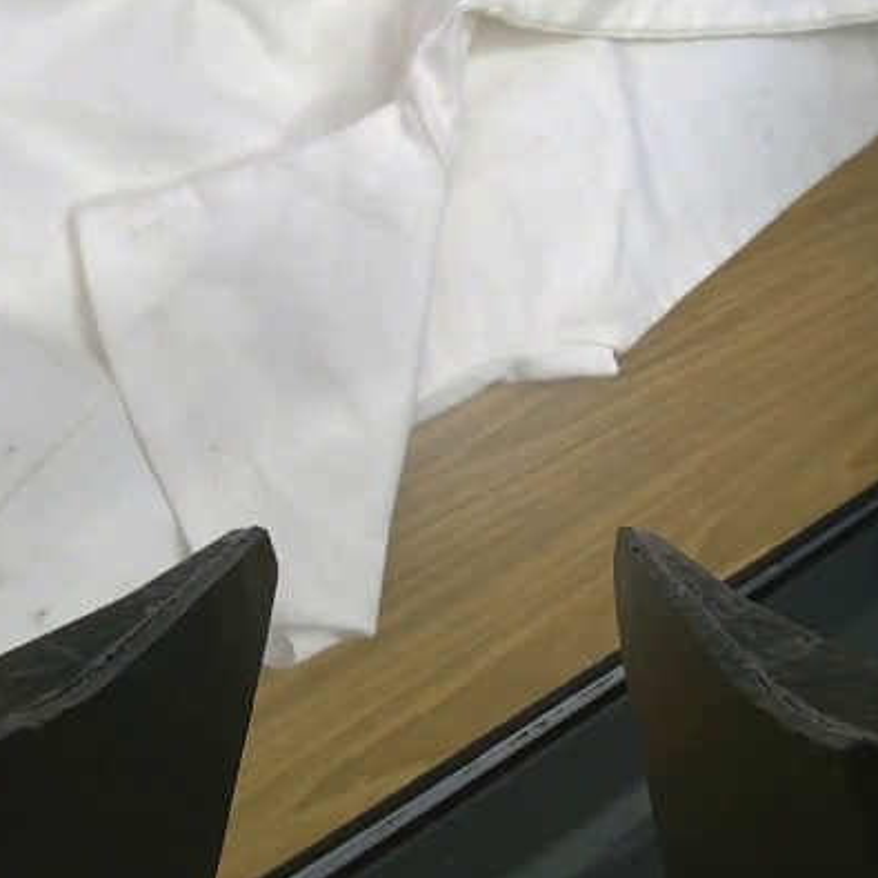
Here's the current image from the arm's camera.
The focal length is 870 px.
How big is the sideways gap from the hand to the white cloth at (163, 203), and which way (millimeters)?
85 millimeters left
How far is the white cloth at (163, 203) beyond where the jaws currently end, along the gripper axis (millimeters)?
134 millimeters
